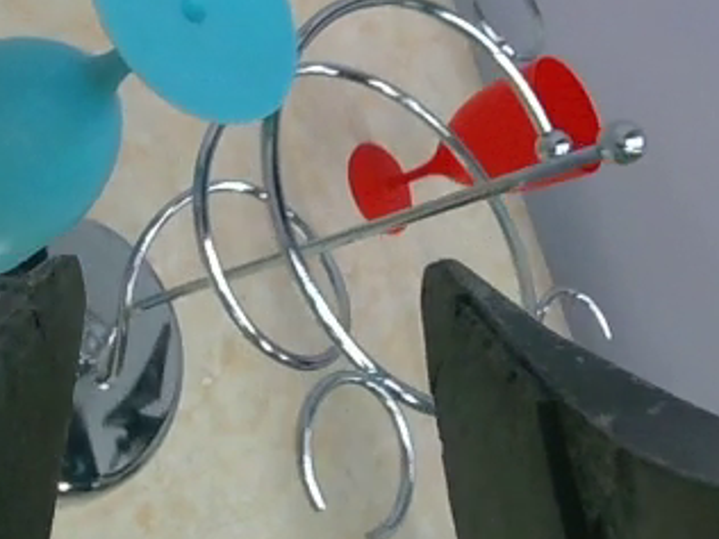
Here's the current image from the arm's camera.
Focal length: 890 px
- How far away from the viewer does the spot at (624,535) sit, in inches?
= 2.8
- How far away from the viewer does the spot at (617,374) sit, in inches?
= 4.0
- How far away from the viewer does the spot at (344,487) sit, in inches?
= 23.2
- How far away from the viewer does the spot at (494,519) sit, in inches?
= 4.2
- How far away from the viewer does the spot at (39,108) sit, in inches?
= 10.9
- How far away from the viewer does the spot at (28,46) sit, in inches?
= 11.3
